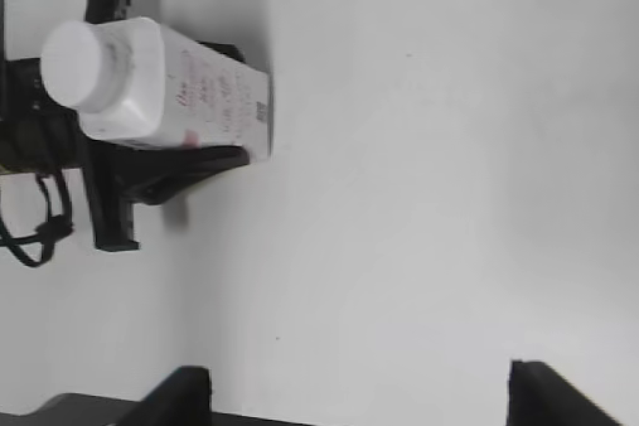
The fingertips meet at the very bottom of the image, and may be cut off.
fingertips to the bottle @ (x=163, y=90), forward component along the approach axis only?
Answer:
roughly 0.22 metres
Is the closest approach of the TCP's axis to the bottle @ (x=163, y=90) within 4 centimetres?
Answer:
no
